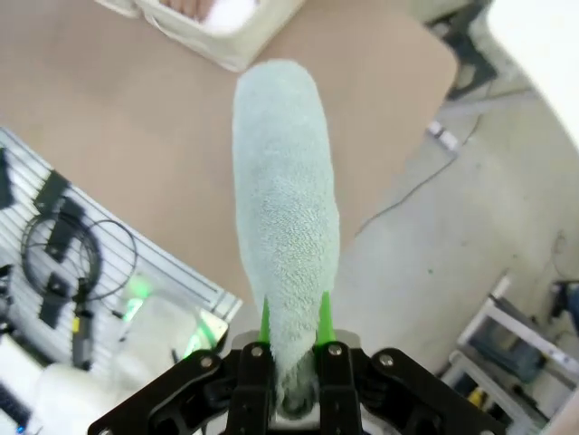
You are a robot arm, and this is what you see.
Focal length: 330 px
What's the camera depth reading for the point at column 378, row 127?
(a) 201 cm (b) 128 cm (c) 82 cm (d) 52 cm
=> d
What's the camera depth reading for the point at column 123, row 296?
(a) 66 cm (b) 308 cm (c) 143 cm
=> a
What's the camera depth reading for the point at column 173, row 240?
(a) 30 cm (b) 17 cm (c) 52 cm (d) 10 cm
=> c
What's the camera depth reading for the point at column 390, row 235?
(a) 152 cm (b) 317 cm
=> a
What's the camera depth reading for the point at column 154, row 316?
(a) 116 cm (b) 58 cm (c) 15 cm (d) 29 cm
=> b
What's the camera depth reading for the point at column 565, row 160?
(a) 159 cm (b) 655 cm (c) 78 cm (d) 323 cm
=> a
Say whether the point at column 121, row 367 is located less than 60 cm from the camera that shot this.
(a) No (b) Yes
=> b
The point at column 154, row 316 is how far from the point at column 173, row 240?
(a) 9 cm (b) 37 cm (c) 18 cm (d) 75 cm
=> c
